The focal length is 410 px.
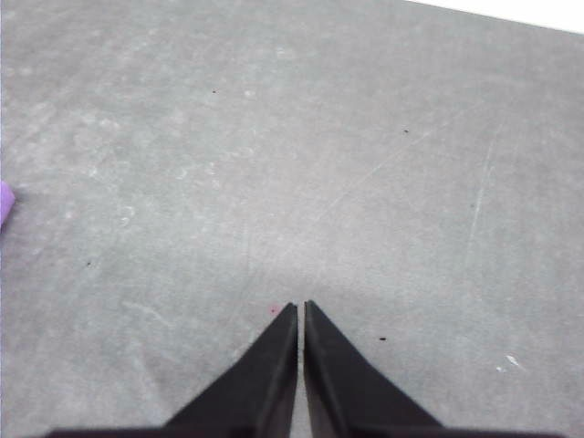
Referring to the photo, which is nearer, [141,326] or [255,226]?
[141,326]

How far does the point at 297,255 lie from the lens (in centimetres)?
36.5

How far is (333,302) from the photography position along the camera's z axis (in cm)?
34.3

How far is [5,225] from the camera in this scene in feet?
1.167

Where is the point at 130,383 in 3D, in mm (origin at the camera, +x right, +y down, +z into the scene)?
(-121, 118, 295)

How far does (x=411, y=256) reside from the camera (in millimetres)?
374

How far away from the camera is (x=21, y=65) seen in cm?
47.3

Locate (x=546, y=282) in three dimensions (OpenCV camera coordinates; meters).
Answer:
(0.220, 0.058, 0.370)

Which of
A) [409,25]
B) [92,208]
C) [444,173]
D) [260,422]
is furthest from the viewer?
[409,25]

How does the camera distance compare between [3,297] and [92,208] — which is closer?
[3,297]

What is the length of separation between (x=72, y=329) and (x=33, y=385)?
0.142 feet

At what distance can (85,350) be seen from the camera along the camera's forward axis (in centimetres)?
30.4

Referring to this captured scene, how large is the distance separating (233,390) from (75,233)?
1.095 feet

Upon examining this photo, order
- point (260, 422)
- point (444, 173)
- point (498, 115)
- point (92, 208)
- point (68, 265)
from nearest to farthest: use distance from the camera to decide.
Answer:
point (260, 422) < point (68, 265) < point (92, 208) < point (444, 173) < point (498, 115)

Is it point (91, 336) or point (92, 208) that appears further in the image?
point (92, 208)

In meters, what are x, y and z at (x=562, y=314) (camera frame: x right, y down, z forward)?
(0.224, 0.082, 0.354)

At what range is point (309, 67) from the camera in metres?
0.517

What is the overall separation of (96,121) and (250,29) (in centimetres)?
24.1

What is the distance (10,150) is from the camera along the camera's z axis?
1.322ft

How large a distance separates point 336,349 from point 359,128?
39.6 centimetres

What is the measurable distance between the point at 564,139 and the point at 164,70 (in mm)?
474

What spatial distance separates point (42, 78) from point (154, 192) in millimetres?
213

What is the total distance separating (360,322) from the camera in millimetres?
335
